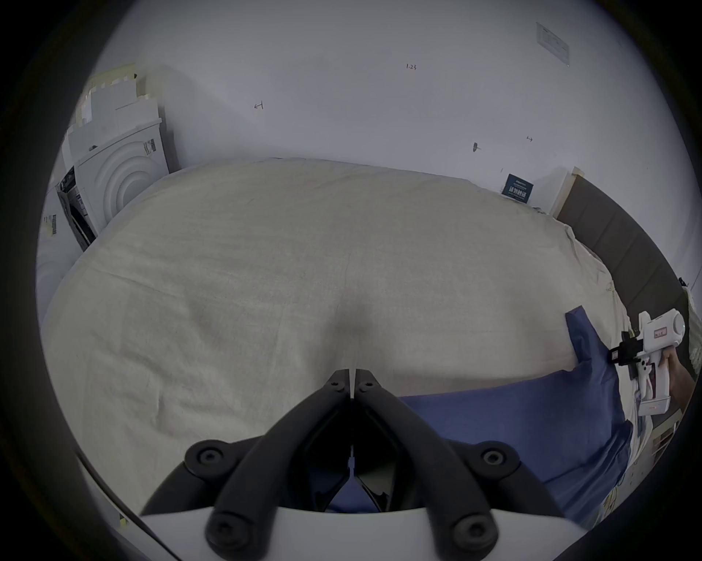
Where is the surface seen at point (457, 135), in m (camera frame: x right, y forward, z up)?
(0.454, 0.669, 0.625)

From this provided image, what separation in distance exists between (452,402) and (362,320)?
0.149 metres

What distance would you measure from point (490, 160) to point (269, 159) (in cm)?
99.6

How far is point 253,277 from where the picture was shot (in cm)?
28.8

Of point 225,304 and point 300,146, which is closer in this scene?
point 225,304

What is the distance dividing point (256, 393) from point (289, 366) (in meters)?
0.048

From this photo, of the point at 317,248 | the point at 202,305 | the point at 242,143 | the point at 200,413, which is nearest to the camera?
the point at 200,413

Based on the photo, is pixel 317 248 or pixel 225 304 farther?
pixel 317 248

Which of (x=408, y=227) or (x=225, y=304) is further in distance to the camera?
(x=408, y=227)

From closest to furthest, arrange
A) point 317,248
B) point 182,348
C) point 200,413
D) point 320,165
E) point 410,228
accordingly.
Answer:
point 200,413, point 182,348, point 317,248, point 410,228, point 320,165

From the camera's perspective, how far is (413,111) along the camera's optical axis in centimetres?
63.4

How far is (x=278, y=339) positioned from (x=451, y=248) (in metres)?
0.351

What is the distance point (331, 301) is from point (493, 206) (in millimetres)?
704

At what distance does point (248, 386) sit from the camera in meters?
0.187

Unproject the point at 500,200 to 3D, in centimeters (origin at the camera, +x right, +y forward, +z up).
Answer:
(61.8, 67.6, 33.6)

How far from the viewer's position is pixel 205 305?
9.64 inches

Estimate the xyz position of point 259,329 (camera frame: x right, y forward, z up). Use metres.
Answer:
(-0.113, 0.234, -0.060)

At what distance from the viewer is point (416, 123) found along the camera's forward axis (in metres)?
0.671

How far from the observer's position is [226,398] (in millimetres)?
173

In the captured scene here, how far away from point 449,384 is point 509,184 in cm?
105.0

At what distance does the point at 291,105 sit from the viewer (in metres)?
0.657

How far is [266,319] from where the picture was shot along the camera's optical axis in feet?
0.801

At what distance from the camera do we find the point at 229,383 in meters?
0.185
